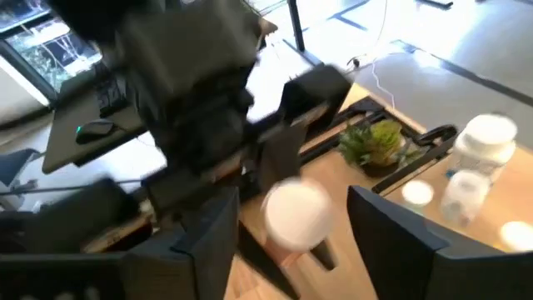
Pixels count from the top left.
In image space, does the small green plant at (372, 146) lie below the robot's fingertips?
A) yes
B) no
B
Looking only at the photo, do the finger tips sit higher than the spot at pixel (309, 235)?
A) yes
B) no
A
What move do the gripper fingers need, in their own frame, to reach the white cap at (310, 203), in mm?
Right 4 millimetres, then down 0 millimetres, then back 5 millimetres
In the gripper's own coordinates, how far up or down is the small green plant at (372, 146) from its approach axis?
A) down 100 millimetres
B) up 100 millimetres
A
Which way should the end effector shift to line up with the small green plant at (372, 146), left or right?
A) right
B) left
A
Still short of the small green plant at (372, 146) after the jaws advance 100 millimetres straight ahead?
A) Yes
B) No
A
